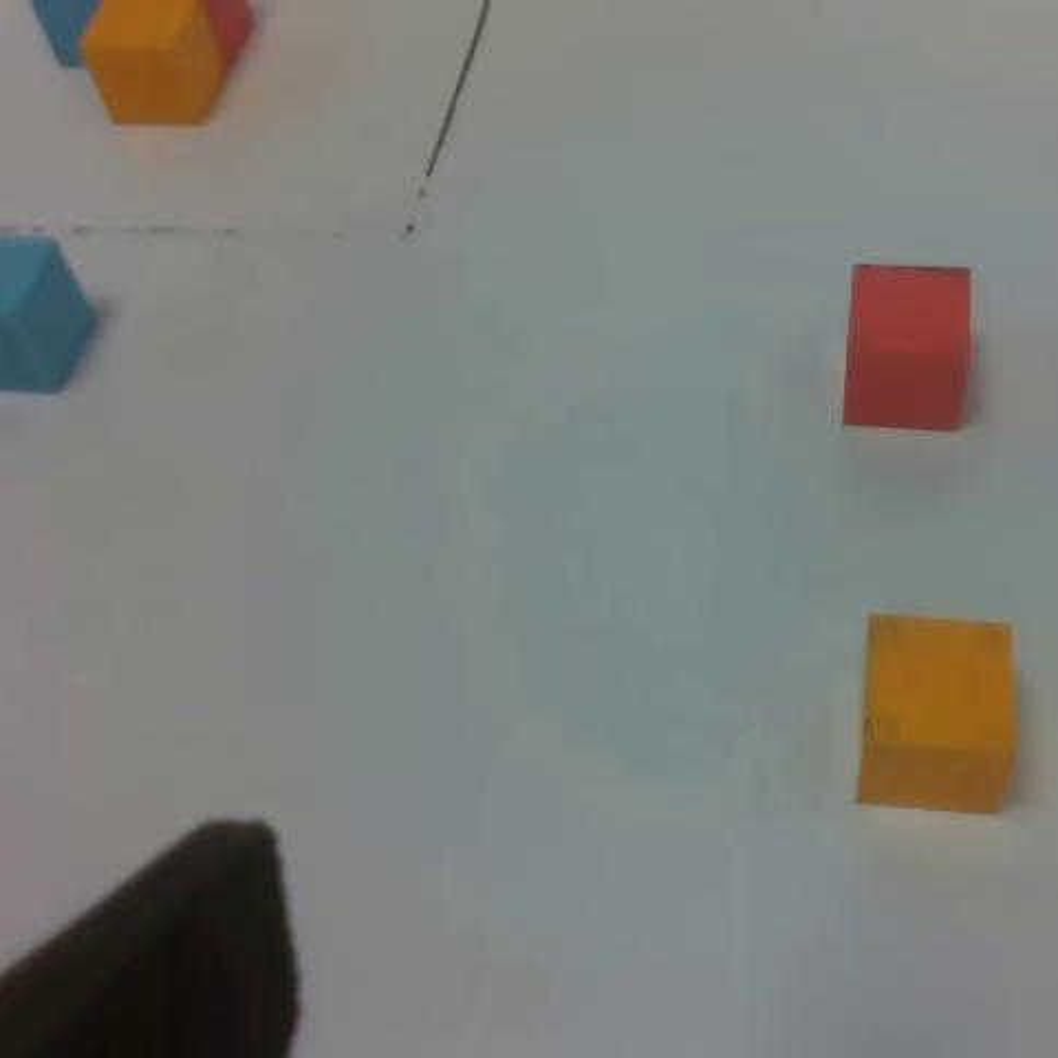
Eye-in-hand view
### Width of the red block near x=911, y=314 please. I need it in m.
about 0.039 m

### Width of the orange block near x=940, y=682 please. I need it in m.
about 0.039 m

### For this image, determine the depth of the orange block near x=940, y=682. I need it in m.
about 0.362 m

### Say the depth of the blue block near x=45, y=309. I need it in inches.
about 18.8 in

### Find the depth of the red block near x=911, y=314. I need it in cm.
about 44.5 cm

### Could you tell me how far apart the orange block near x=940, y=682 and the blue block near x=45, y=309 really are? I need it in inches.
about 13.3 in

